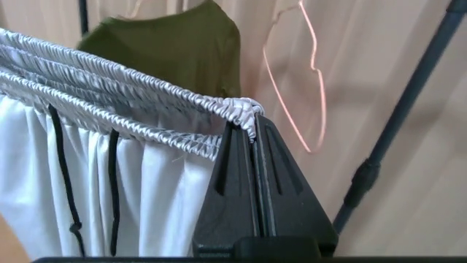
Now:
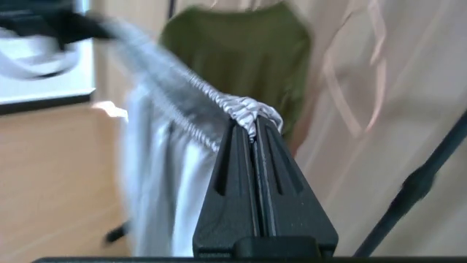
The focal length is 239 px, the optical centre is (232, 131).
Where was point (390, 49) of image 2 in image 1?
[321, 40]
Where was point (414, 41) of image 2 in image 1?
[341, 30]
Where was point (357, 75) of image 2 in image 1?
[296, 68]
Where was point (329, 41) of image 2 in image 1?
[264, 37]
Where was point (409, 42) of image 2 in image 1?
[337, 31]
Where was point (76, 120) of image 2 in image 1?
out of view
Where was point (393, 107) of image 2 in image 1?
[333, 94]
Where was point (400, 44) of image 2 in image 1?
[330, 35]
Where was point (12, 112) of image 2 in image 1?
out of view
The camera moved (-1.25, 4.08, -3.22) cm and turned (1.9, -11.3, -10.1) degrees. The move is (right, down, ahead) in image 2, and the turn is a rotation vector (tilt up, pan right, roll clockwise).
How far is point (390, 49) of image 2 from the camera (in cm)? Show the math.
In image 1: (321, 40)
Lens distortion: small
Corrected for the turn = (321, 40) rotated by (-1.9, 11.3, 10.1) degrees = (394, 63)
Parallax in y = 63 - 49 = 14 px
Pixels from centre = 63 - 131 = -68 px
Depth = (focal length * move down - pixels from centre * move ahead) / parallax = (239 * 4.08 - (-68) * (-3.22)) / 14 = (975.12 - 218.96) / 14 = 756.16 / 14 = 54.0 cm
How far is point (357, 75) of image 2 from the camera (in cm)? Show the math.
In image 1: (296, 68)
Lens distortion: small
Corrected for the turn = (296, 68) rotated by (-1.9, 11.3, 10.1) degrees = (360, 89)
Parallax in y = 89 - 75 = 14 px
Pixels from centre = 89 - 131 = -42 px
Depth = (focal length * move down - pixels from centre * move ahead) / parallax = (239 * 4.08 - (-42) * (-3.22)) / 14 = (975.12 - 135.24) / 14 = 839.88 / 14 = 60.0 cm
